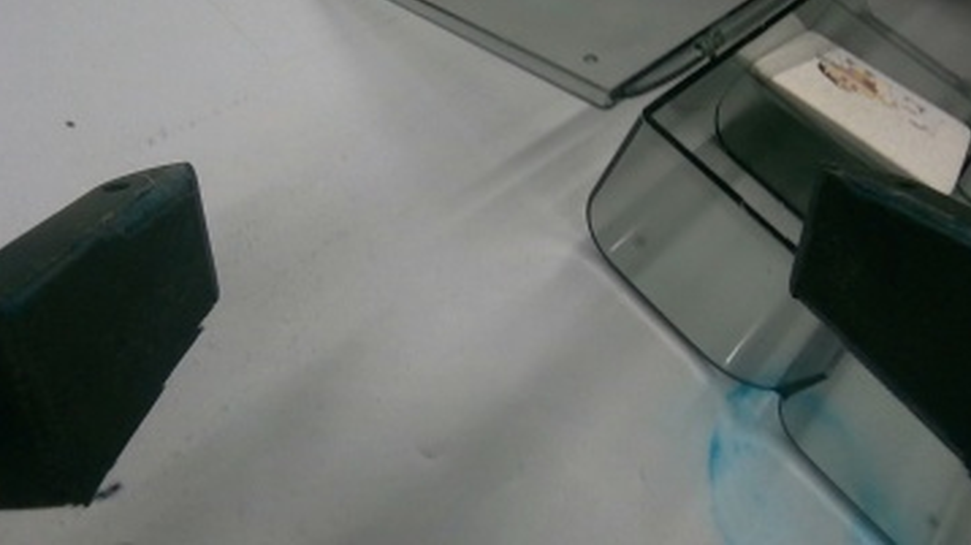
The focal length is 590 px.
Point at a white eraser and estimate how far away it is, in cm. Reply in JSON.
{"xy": [874, 117], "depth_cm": 16.0}
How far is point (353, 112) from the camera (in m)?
0.157
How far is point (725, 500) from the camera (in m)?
0.126
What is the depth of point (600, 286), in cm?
14.6
